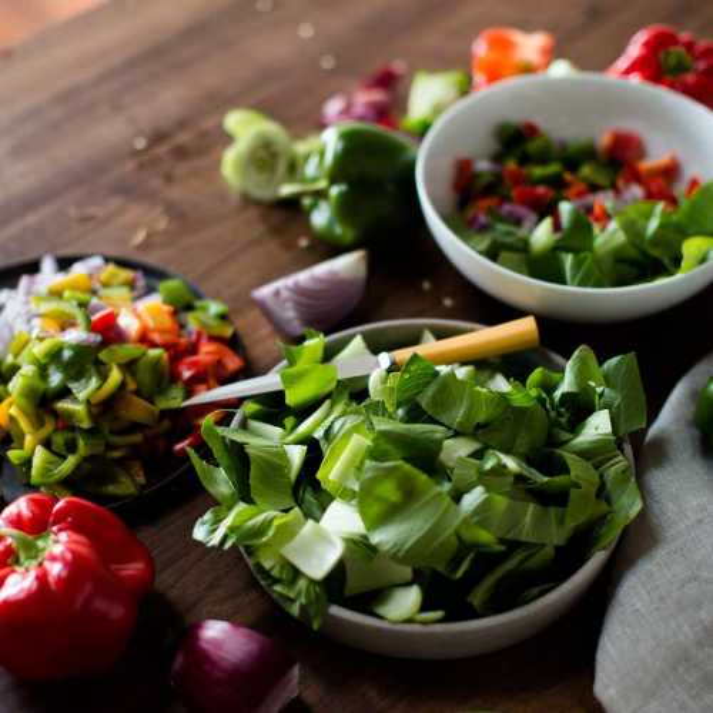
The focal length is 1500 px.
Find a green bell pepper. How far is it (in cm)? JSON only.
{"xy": [358, 184], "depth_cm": 103.2}
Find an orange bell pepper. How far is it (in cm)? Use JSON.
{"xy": [508, 54], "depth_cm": 114.4}
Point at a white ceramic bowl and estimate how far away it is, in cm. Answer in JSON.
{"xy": [468, 629], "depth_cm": 79.7}
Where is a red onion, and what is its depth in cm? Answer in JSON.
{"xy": [314, 294], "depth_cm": 99.0}
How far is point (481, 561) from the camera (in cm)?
81.2
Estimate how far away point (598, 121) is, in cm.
107.3
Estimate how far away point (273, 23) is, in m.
1.237
